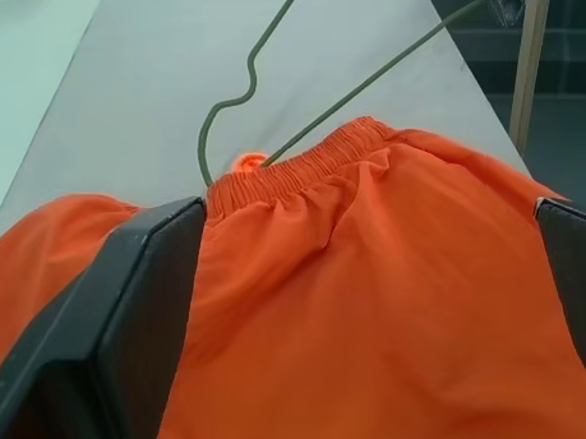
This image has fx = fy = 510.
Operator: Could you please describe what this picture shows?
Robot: A bright orange piece of fabric with a gathered, elastic-looking waistband lies on a pale surface, with a thin green cord extending from it and dark gripper jaws at the left and right edges.
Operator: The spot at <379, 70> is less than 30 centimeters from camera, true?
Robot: no
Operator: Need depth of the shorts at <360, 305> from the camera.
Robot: around 26.5 centimeters
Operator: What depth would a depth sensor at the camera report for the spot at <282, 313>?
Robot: around 27.7 centimeters
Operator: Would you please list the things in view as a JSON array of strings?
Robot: ["orange fabric with a gathered band", "thin green cord", "pale flat surface", "dark gripper jaws", "light wooden strip"]
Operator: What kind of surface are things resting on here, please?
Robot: They are resting on a smooth, pale grey-white flat surface.
